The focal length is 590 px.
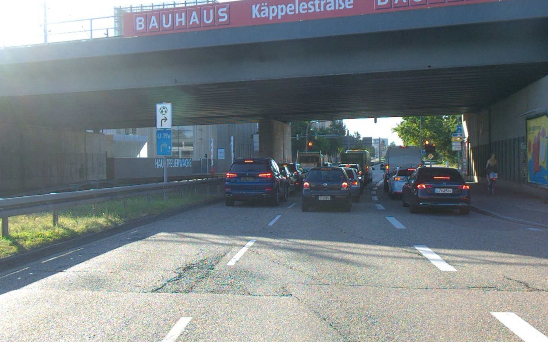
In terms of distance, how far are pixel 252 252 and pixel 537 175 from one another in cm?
1692

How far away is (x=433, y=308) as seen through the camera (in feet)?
20.9

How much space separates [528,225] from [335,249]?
6.84 meters

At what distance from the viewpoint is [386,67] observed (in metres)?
23.9

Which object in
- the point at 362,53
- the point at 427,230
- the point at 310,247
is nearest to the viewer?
the point at 310,247

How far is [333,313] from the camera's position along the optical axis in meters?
6.16

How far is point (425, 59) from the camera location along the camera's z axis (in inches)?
922

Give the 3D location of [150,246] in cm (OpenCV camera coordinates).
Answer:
(-225, 131, 1076)

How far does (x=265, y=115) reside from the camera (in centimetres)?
4584

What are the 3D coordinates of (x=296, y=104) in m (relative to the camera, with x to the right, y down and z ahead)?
(1.45, -4.09, 38.04)

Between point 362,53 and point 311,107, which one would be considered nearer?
point 362,53

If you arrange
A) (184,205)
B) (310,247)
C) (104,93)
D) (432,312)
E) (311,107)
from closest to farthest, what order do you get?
(432,312) → (310,247) → (184,205) → (104,93) → (311,107)

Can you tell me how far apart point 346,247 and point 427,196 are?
8.29 m

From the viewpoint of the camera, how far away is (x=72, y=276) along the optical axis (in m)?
7.91

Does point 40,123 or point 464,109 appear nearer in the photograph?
point 464,109

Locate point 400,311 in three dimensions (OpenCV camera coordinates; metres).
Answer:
(1.36, 1.43, 6.22)

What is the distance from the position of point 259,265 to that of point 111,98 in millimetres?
24968

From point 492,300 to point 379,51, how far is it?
18480 mm

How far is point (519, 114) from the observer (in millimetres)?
23601

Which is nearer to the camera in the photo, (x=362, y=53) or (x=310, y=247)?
(x=310, y=247)

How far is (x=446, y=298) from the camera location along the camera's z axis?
6.71 m

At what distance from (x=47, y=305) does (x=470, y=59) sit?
2014 cm

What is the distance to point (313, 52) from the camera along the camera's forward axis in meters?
24.9
